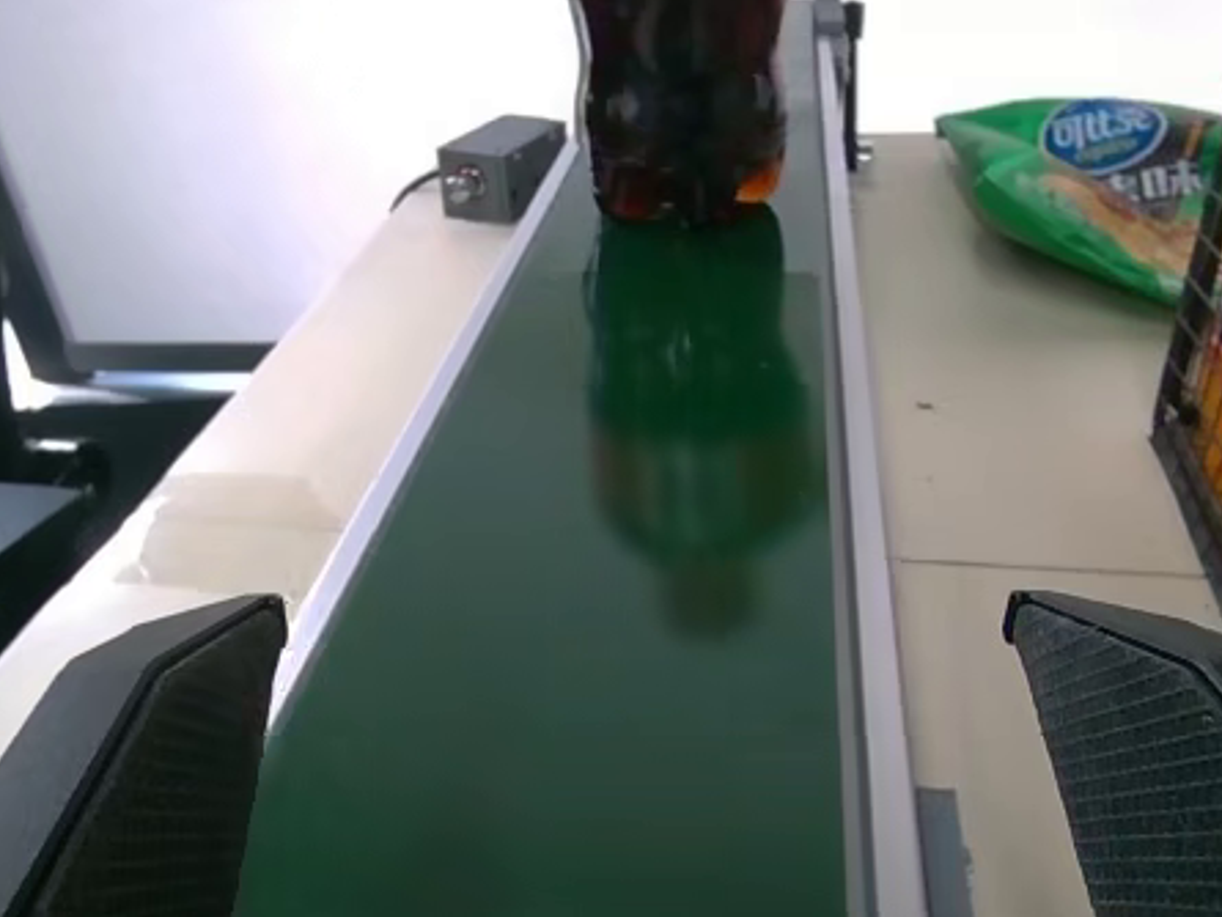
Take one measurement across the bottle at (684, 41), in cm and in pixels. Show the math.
Real span ≈ 5.4 cm
Opposite edges: (580, 41), (778, 41)
Span in the image = 778 − 580 = 198 px
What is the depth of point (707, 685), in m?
0.16
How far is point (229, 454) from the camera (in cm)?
39.5
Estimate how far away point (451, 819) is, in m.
0.14
